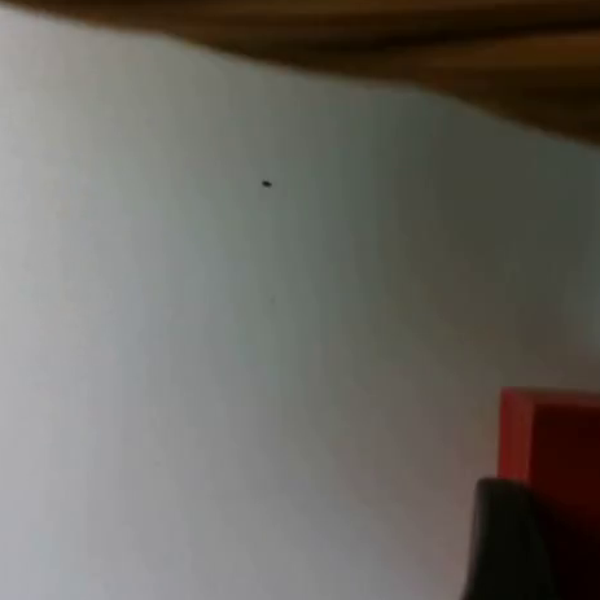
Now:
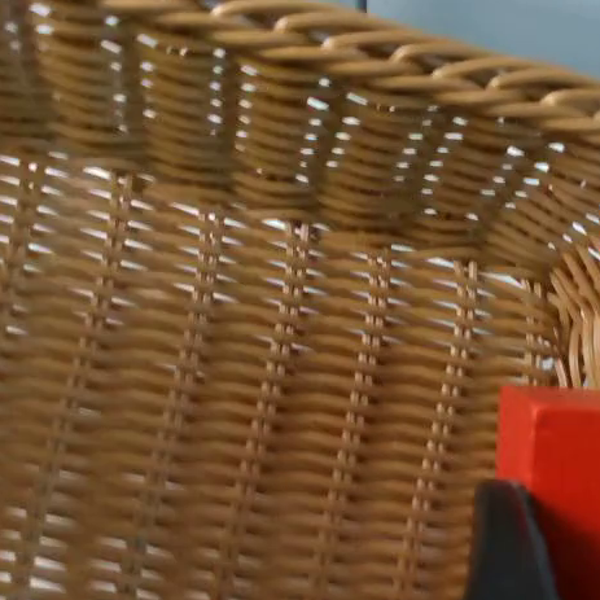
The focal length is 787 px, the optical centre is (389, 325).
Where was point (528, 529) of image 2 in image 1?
on the gripper
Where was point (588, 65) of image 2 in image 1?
out of view
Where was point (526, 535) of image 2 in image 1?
on the gripper
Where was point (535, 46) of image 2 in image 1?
out of view
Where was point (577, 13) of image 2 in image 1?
out of view
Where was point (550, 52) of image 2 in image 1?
out of view
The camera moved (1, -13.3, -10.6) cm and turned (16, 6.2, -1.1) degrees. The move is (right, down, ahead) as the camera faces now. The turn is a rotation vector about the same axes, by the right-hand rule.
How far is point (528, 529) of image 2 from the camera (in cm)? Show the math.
Same point in image 1: it moves with the camera, so can't triangulate
Estimated depth ≈ 10.0 cm
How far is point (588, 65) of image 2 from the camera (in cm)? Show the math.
Same point in image 1: out of view, so can't triangulate
Estimated depth ≈ 39.7 cm
